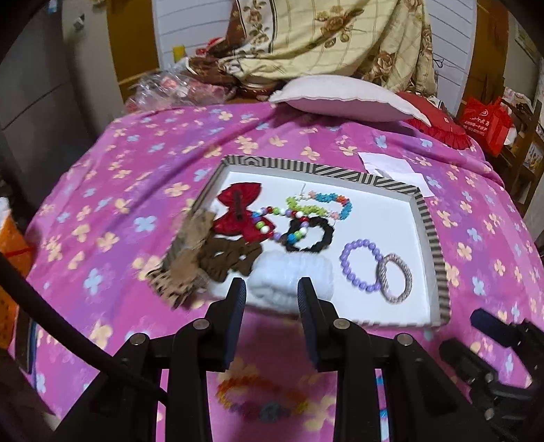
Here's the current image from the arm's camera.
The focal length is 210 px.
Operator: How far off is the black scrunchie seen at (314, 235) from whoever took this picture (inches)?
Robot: Roughly 10.8 inches.
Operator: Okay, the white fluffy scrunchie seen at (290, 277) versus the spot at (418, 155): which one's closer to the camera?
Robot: That's the white fluffy scrunchie seen at (290, 277).
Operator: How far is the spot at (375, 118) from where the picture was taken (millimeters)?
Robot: Depth: 470 millimeters.
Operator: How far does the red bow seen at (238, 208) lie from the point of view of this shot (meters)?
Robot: Roughly 0.283 meters.
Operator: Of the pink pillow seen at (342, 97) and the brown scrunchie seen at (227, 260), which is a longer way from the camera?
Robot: I'd go with the pink pillow.
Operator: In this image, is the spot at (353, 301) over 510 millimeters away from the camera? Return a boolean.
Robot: False
